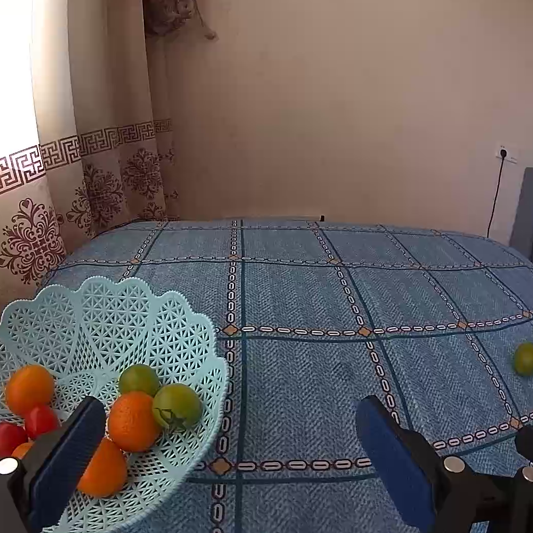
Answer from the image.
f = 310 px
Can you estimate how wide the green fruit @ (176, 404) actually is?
Around 2.8 cm.
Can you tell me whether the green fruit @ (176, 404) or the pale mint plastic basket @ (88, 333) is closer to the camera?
The green fruit.
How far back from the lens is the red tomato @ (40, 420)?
Around 17.9 cm.
